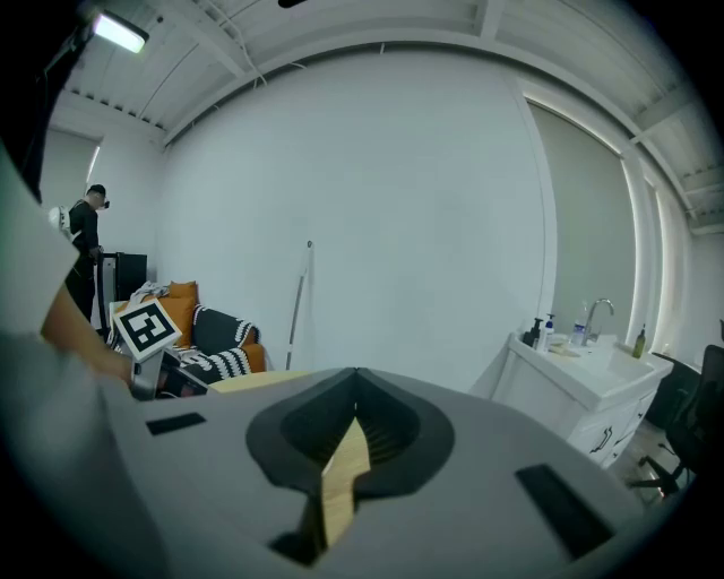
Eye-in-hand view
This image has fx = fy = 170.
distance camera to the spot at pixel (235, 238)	91.0 cm
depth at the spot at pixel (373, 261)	73.5 cm
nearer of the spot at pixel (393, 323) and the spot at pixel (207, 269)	the spot at pixel (393, 323)
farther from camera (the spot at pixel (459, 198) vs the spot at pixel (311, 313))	the spot at pixel (311, 313)
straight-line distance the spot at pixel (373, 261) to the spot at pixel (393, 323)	28.6 cm
